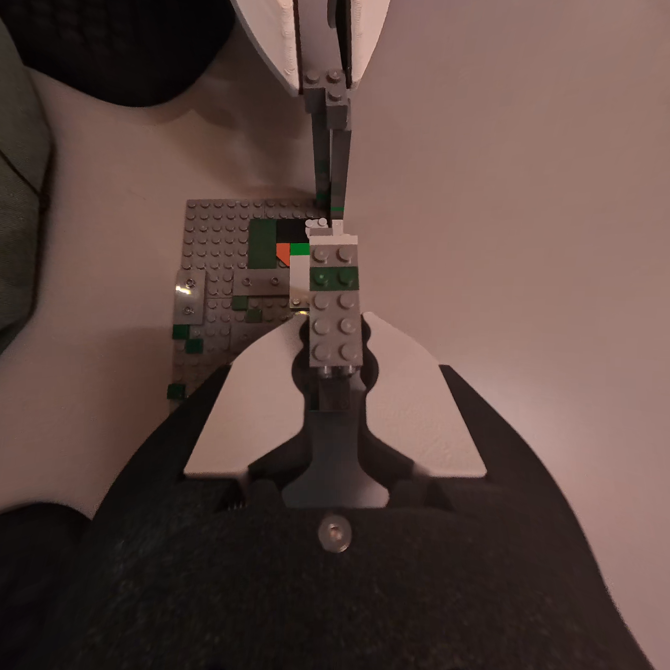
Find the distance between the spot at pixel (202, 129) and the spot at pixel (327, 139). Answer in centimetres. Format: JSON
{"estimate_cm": 11.7}

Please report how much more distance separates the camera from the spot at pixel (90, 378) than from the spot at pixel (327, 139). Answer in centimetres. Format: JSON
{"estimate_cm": 3.0}

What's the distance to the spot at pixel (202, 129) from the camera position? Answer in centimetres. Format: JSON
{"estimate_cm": 18.9}

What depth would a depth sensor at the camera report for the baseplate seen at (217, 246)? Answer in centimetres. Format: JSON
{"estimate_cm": 17.1}

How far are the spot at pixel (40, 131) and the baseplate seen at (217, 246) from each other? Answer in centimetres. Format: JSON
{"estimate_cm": 12.8}

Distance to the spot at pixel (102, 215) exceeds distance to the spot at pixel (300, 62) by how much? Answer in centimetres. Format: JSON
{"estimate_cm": 7.5}

